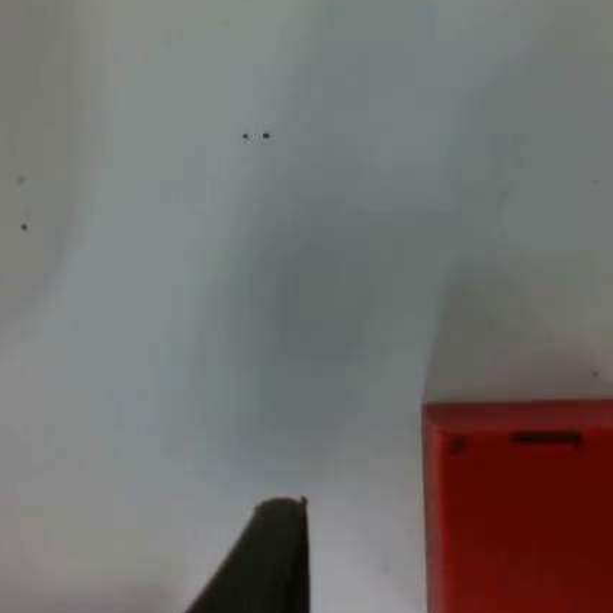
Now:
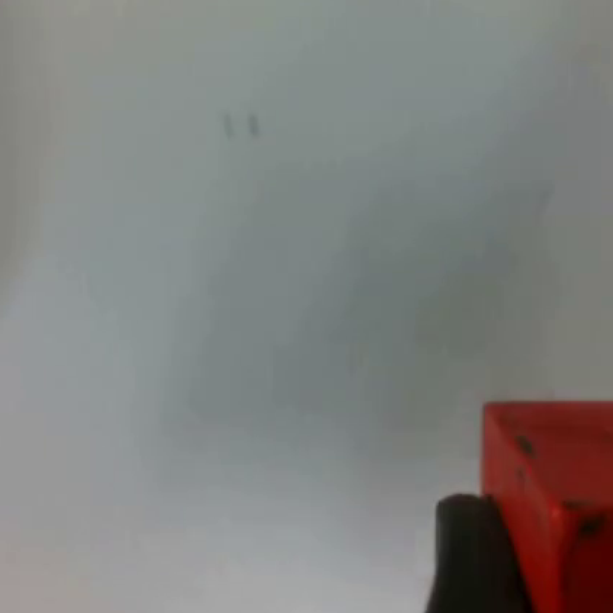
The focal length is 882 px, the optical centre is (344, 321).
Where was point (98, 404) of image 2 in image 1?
[142, 366]
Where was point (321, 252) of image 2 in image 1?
[326, 240]
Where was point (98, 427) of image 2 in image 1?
[142, 385]
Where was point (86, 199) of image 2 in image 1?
[134, 198]
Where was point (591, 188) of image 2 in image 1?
[544, 188]
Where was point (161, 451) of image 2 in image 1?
[195, 404]
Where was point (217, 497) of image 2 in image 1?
[240, 443]
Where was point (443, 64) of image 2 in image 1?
[424, 89]
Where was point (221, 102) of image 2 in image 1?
[244, 119]
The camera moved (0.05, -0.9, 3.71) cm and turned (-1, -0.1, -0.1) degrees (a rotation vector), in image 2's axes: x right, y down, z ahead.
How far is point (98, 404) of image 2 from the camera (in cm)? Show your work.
Match in image 1: (142, 366)
Lens distortion: small
Corrected for the turn = (142, 366) rotated by (1, 0.1, 0.1) degrees = (144, 350)
Shift in y = 350 - 404 = -54 px
Pixels from centre = 350 - 321 = 29 px
Depth = (focal length * move down - pixels from centre * move ahead) / shift = (882 * (-0.9) - 29 * 3.71) / (-54) = (-793.8 - 107.59) / (-54) = -901.39 / (-54) = 16.7 cm
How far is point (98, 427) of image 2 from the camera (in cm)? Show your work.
Match in image 1: (142, 385)
Lens distortion: small
Corrected for the turn = (142, 385) rotated by (1, 0.1, 0.1) degrees = (144, 369)
Shift in y = 369 - 427 = -58 px
Pixels from centre = 369 - 321 = 48 px
Depth = (focal length * move down - pixels from centre * move ahead) / shift = (882 * (-0.9) - 48 * 3.71) / (-58) = (-793.8 - 178.08) / (-58) = -971.88 / (-58) = 16.8 cm
